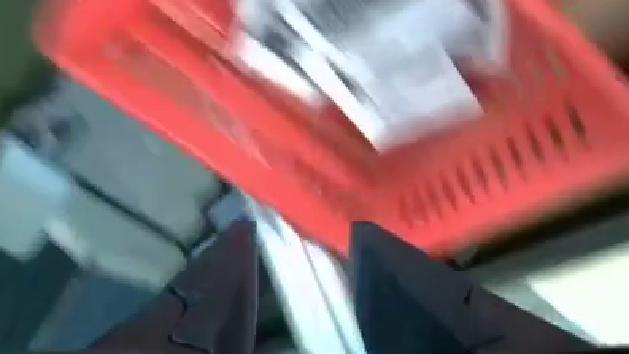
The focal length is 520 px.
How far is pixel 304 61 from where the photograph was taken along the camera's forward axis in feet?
0.62

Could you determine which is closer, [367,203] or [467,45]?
[467,45]

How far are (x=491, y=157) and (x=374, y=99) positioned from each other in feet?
0.15

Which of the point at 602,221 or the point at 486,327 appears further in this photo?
the point at 602,221

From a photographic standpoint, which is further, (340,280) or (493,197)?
(340,280)

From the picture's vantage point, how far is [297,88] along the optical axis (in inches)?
7.92

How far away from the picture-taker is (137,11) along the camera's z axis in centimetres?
17.6

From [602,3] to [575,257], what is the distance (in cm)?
13.6

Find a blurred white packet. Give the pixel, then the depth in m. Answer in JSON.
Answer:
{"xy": [300, 281], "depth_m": 0.230}

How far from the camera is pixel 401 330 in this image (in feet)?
0.26

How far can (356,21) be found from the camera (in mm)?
172

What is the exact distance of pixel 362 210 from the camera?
0.22 meters

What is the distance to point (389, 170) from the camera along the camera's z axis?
0.22 m

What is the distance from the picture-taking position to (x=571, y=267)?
0.25 metres

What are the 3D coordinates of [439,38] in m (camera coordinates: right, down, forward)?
(0.040, -0.045, 0.169)

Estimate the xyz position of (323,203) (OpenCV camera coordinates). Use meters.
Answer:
(0.003, 0.011, 0.213)

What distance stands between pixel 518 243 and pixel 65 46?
8.09 inches

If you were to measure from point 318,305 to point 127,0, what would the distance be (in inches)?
5.71
